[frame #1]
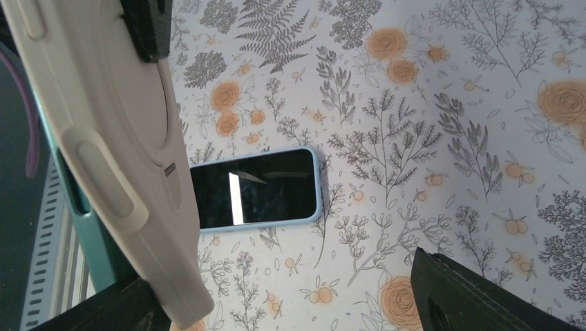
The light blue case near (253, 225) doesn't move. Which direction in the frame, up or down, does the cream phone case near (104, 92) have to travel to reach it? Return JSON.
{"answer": "down"}
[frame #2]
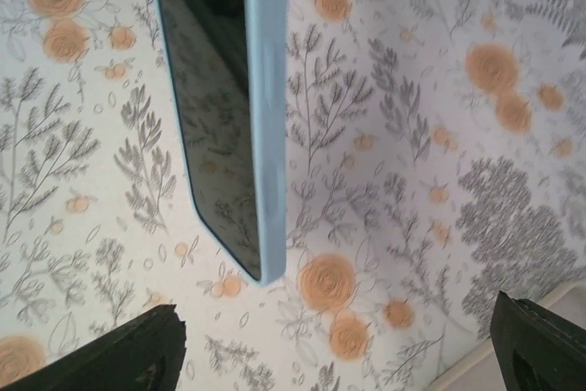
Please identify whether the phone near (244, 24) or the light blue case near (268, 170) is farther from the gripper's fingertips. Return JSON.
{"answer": "phone"}
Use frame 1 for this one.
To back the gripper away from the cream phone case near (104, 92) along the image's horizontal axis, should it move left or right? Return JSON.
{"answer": "right"}
